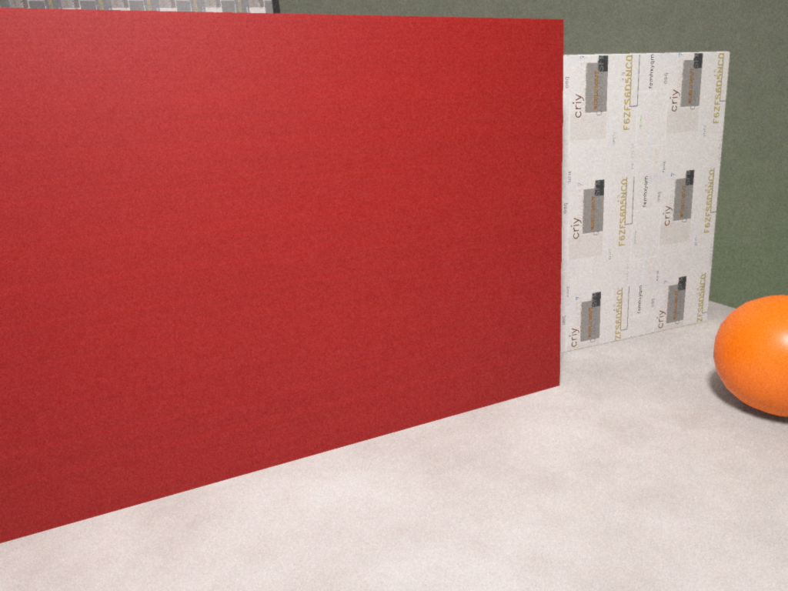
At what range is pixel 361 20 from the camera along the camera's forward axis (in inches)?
10.09

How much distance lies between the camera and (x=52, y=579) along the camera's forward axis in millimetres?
220

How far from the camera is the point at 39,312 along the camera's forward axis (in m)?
0.230

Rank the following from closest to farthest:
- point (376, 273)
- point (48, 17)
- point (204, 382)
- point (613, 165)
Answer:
1. point (48, 17)
2. point (204, 382)
3. point (376, 273)
4. point (613, 165)

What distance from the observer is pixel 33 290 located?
0.228m

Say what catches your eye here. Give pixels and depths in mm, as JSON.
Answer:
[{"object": "box", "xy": [639, 191], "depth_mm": 398}]

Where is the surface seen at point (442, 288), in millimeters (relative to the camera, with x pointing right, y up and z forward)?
(28, 4, 306)

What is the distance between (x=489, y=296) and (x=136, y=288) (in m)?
0.188

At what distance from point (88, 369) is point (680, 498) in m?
0.270

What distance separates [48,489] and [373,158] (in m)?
0.218

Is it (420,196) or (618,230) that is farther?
(618,230)

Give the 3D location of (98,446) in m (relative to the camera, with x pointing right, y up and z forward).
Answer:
(-0.137, -0.070, 0.252)

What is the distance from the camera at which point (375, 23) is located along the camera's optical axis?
0.259 metres

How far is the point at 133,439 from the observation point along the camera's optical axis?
0.843 feet

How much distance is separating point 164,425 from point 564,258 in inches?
11.06

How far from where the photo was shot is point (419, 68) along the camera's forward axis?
0.272 m

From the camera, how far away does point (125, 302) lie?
243mm

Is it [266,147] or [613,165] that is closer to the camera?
[266,147]
